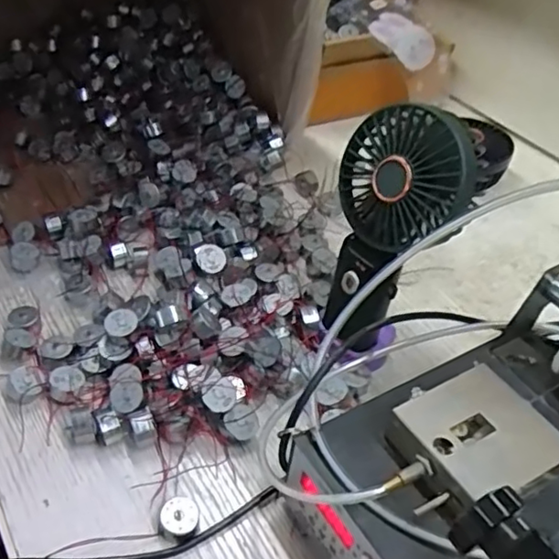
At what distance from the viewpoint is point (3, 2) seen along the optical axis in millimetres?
520

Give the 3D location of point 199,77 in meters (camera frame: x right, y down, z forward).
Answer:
(-0.087, -0.214, 0.642)

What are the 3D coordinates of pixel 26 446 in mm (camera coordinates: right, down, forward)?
(-165, 108, 369)

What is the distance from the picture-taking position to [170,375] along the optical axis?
410mm

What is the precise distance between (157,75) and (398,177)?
384 mm

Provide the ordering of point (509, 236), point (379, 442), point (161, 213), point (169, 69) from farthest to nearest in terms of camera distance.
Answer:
point (169, 69) → point (509, 236) → point (161, 213) → point (379, 442)

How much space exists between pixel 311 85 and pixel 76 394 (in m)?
0.367

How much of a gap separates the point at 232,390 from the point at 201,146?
0.304 meters

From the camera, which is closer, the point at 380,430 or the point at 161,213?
the point at 380,430

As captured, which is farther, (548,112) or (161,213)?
(548,112)

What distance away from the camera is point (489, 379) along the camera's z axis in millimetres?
332

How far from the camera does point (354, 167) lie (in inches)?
15.95

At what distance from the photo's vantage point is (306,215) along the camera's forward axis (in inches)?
21.59

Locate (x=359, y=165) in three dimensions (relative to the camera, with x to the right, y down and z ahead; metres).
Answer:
(0.051, -0.075, 0.404)

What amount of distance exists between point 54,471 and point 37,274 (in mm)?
180

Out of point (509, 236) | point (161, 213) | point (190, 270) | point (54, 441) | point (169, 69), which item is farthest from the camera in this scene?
point (169, 69)

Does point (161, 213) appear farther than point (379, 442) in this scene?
Yes

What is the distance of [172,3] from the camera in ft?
2.145

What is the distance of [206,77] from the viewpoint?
0.641 m

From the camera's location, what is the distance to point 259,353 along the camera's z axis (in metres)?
0.411

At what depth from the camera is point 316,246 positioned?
0.529 meters

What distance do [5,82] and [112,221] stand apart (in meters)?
0.234

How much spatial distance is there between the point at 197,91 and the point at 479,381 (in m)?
0.450
